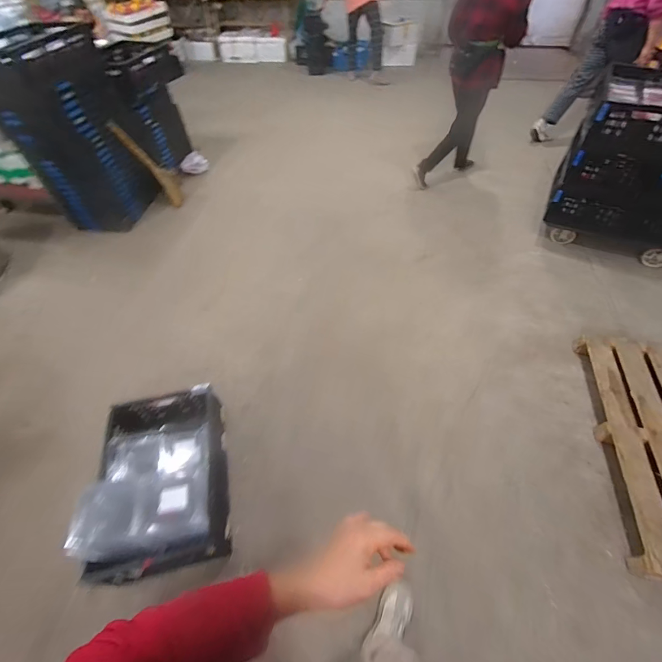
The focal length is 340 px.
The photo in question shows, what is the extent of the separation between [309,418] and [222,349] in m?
0.63

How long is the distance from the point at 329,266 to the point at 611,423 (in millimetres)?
1651

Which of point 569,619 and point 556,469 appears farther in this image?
point 556,469

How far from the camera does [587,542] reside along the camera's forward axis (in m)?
1.30

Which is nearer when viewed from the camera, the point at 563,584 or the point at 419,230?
the point at 563,584

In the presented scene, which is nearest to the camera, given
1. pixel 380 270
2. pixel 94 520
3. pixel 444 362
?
pixel 94 520

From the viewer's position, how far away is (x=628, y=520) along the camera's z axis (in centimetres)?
129.5

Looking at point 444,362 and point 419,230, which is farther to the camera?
point 419,230

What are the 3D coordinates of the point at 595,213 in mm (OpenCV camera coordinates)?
(1696, -755, 2175)

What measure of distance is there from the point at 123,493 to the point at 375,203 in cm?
229.1

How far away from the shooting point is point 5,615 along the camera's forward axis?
1212 millimetres

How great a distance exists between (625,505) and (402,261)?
1.61 meters

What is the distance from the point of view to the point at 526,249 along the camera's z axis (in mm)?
2328

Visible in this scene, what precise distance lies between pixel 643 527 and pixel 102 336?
2.58 meters

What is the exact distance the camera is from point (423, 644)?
3.642ft

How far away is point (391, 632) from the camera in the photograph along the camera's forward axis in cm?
102.9

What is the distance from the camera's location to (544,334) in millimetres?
1874

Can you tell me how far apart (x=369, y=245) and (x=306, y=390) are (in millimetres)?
1117

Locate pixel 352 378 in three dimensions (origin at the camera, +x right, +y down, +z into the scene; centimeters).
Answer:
(11.8, 25.9, 184.2)

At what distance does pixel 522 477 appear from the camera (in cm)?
146.4

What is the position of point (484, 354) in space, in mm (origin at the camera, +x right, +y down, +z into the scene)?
(842, 128, 1856)

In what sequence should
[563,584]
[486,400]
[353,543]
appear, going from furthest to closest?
[486,400] > [563,584] > [353,543]

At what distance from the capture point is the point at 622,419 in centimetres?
145.6
